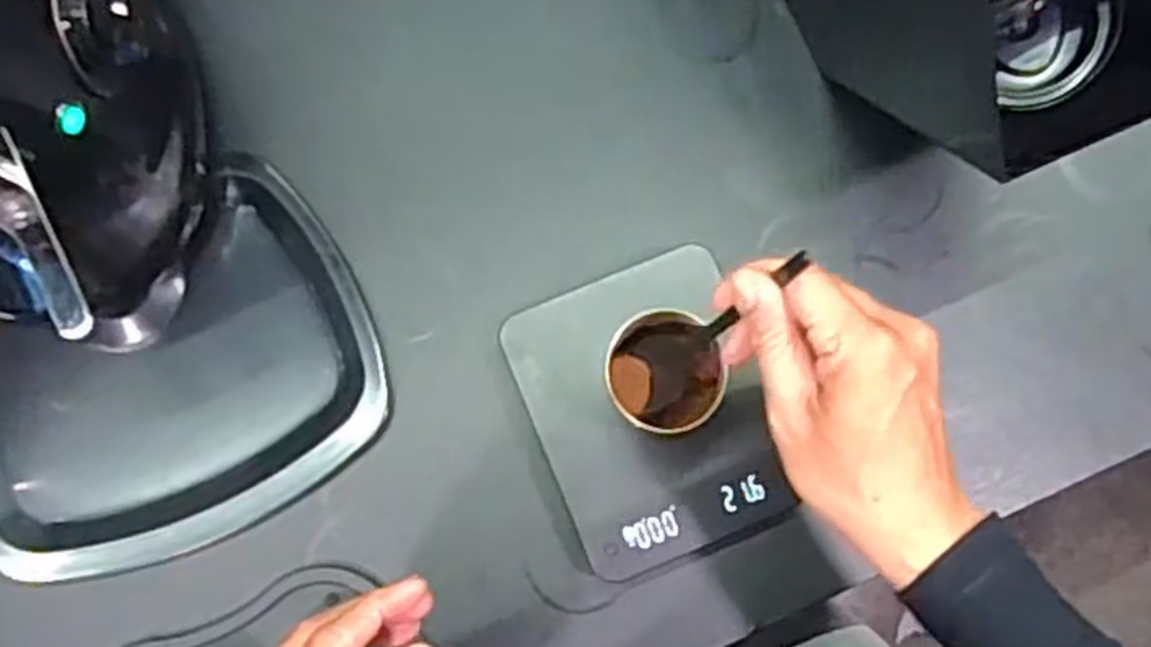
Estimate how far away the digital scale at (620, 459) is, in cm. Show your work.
Edge pixels: (598, 279), (707, 551)
Real size ≈ 16.3 cm
Apparent size = sqrt((707 - 598)^2 + (551 - 279)^2) = 293 px
Focal length ≈ 980 px
Distance from the camera = focal length * real size / apparent size = 980 * 16.3 / 293 = 54.5 cm
